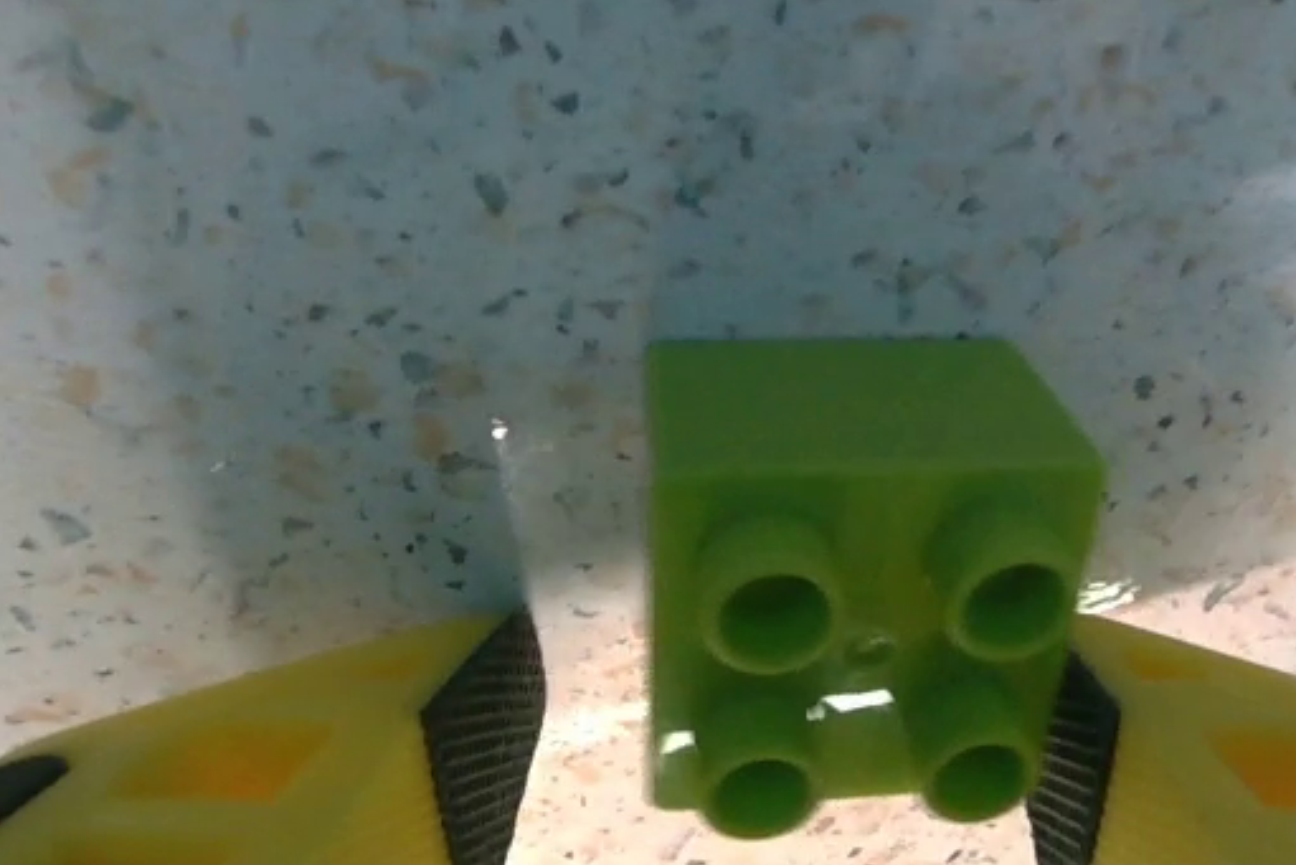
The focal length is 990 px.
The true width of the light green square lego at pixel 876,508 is 1.2 inches.
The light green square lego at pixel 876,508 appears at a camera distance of 2.7 inches.
